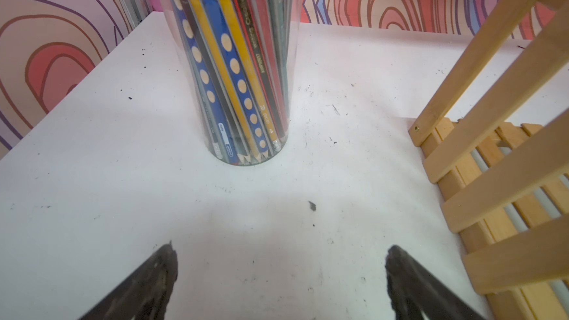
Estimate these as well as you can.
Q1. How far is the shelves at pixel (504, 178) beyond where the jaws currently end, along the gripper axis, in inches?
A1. about 1.8 in

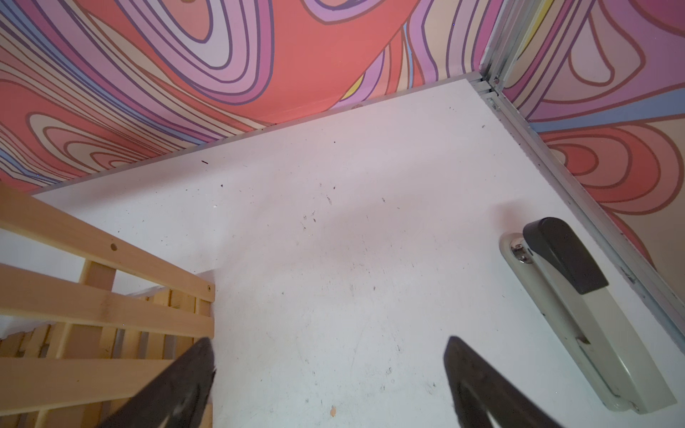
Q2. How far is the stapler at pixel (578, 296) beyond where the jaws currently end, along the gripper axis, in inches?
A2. about 3.7 in

